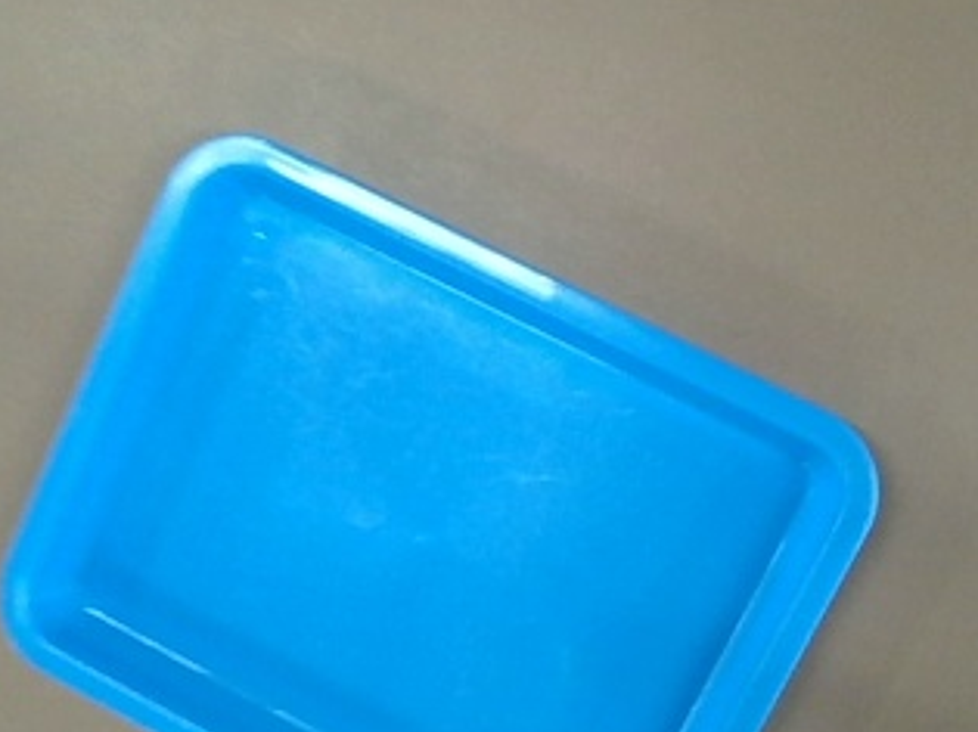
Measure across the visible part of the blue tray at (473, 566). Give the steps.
True size ≈ 33.0 cm
Edges: (89, 379), (766, 717)
Size in the image = √((766 - 89)² + (717 - 379)²) = 757 px
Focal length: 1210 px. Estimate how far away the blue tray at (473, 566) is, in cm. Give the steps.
Distance from the camera = focal length · true size / size in the image = 1210 · 33.0 / 757 = 52.7 cm
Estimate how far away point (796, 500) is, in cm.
52.1
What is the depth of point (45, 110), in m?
0.556
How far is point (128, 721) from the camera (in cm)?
57.7
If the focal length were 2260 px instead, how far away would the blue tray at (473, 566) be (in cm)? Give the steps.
Distance from the camera = focal length · true size / size in the image = 2260 · 33.0 / 757 = 98.5 cm
